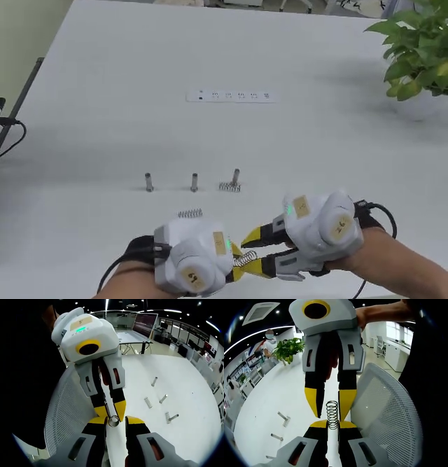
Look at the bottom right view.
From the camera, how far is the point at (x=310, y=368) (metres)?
0.094
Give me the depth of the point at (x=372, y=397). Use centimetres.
21.6
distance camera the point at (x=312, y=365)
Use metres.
0.093
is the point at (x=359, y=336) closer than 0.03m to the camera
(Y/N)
N
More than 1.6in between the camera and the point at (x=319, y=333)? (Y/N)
Y
